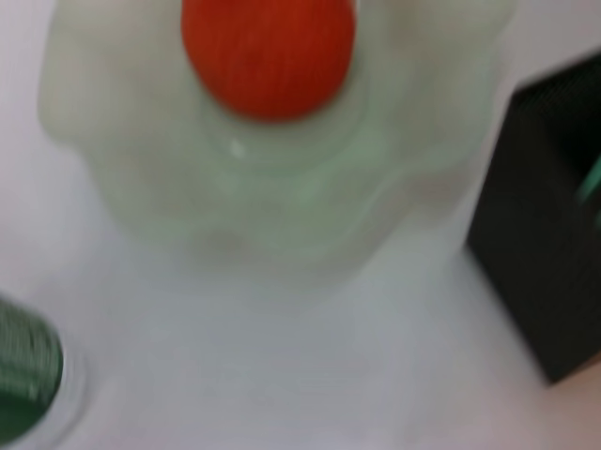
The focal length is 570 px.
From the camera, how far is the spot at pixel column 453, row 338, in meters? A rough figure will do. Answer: Approximately 0.25 meters
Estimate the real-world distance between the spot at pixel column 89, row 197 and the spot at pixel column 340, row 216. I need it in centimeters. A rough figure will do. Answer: Approximately 13 centimeters
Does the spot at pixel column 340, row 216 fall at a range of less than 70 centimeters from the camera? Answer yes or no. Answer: Yes
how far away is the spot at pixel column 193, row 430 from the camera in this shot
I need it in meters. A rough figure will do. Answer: Approximately 0.25 meters
